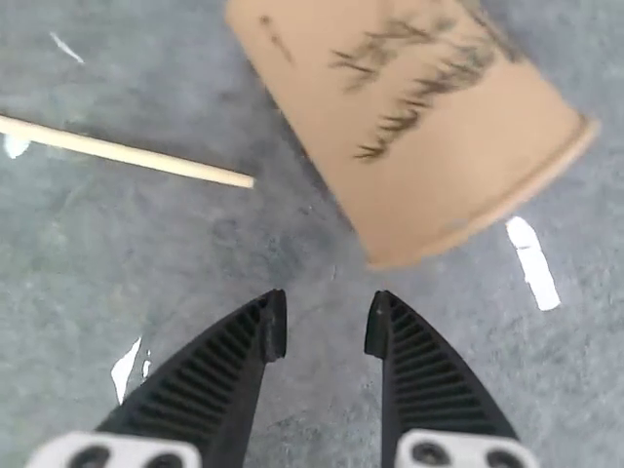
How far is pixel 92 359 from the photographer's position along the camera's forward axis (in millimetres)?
172

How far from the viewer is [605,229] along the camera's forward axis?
180 mm

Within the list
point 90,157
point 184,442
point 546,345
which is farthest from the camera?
point 546,345

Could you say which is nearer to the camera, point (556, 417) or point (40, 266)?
point (40, 266)

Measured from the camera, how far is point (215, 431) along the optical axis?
0.08m

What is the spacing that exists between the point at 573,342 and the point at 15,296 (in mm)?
224

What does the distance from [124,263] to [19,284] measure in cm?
4.0

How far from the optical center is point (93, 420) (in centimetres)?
17.6

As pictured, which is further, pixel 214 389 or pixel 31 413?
pixel 31 413

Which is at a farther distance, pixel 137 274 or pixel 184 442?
pixel 137 274

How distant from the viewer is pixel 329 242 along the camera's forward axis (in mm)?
173

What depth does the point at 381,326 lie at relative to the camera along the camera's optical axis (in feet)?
0.39

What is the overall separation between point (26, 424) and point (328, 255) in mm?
137

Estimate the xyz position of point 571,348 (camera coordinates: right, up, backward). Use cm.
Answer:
(10.5, -4.8, -18.6)

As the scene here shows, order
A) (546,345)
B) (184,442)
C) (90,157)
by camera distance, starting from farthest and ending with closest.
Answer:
(546,345) > (90,157) > (184,442)

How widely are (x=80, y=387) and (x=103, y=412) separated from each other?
0.01m

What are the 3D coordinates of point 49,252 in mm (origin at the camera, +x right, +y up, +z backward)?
(-102, -7, -165)

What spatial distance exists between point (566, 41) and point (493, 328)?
0.382 feet

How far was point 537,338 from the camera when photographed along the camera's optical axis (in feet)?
0.61

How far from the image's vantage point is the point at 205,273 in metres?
0.17

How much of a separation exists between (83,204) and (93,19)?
2.58 inches

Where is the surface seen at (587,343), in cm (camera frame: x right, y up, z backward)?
(11.2, -4.6, -18.7)

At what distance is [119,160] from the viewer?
0.526 ft
